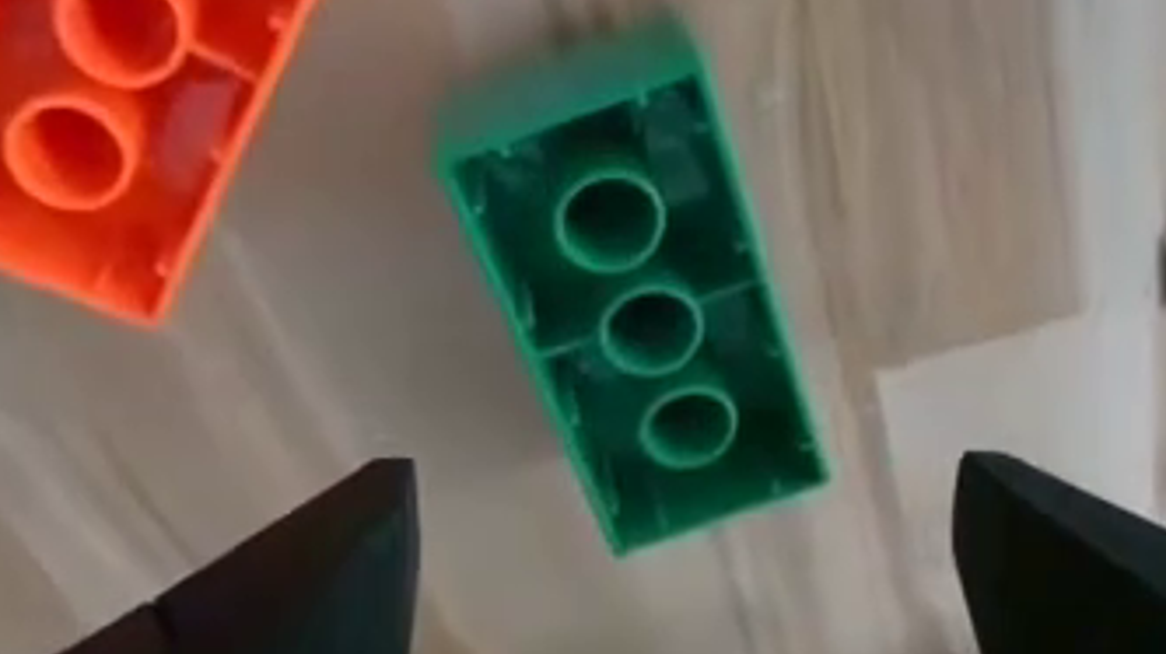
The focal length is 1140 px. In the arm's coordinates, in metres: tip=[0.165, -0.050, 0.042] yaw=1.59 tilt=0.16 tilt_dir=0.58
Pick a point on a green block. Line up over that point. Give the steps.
Green block: at (590, 176)
Going straight down, the gripper lands at: (648, 312)
Offset right in the image ~ -0.008 m
Offset up in the image ~ 0.019 m
Image right, in the arm's axes = (cos(yaw), sin(yaw)) = (cos(1.59), sin(1.59)) = (-0.019, 1.000)
Image up, in the arm's axes = (-sin(yaw), cos(yaw)) = (-1.000, -0.019)
Move = offset right * image right + offset up * image up = -0.008 * (-0.019, 1.000) + 0.019 * (-1.000, -0.019) = (-0.019, -0.008) m
Goal = tip + move = (0.165, -0.050) + (-0.019, -0.008) = (0.146, -0.058) m
Distance to move = sqrt((-0.019)**2 + (-0.008)**2) = 0.021 m
Lined up already (within 0.02 m)? 0.021 >= 0.02, so no
